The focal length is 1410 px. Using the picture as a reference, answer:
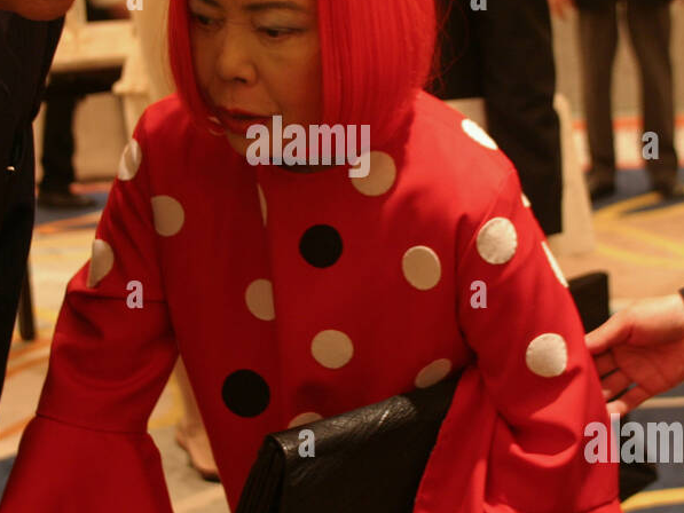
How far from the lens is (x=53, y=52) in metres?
1.71

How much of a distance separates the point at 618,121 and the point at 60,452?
26.6 ft

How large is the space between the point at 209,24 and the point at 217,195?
20cm

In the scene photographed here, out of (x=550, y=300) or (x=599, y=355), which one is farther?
(x=599, y=355)

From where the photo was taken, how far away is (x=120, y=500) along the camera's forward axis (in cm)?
159

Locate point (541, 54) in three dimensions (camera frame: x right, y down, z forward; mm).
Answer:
(371, -376, 2620)

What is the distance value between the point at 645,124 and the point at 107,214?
5.82 metres

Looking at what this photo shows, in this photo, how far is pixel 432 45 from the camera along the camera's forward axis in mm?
1492

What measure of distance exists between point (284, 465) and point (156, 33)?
102 inches

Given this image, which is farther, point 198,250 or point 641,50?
point 641,50

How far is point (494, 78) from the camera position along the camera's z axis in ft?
8.65

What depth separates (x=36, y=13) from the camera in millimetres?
1419

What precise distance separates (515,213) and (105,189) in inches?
262

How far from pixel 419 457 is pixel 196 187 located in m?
0.37

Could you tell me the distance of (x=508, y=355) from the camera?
144 centimetres

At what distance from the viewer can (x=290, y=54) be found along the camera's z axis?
53.9 inches

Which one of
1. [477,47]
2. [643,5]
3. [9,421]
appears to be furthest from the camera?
[643,5]

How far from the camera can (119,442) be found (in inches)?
62.4

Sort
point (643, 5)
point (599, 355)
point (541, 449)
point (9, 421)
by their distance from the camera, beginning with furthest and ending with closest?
point (643, 5) > point (9, 421) > point (599, 355) > point (541, 449)

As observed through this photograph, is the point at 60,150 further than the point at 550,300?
Yes

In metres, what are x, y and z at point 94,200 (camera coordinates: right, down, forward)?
(-1.34, -0.30, 7.57)

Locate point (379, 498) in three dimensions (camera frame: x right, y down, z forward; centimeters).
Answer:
(4, 25, 144)

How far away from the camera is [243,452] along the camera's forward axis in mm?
1553
